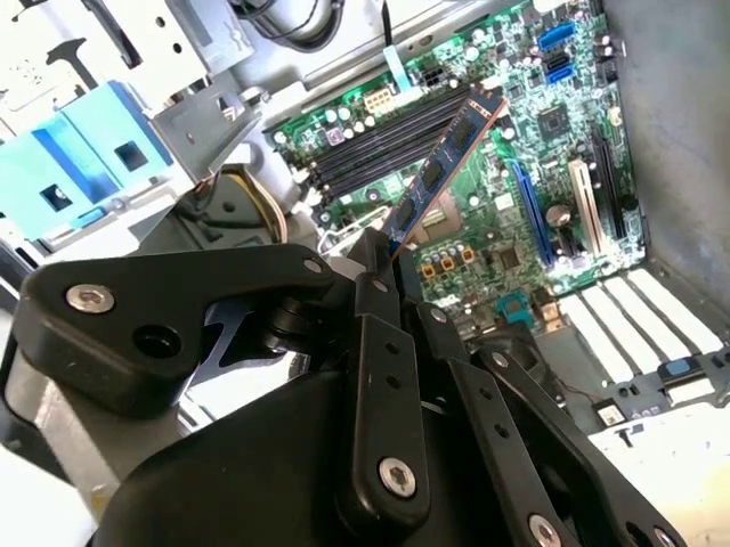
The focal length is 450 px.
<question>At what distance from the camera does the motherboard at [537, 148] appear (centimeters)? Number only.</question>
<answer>34.6</answer>
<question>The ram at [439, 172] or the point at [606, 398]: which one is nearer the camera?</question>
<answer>ram at [439, 172]</answer>
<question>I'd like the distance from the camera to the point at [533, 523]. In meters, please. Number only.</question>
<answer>0.064</answer>
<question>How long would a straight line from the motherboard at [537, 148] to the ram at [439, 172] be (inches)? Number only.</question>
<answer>9.2</answer>
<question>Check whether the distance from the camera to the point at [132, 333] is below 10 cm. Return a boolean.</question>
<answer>true</answer>
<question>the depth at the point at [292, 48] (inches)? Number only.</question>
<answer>12.6</answer>
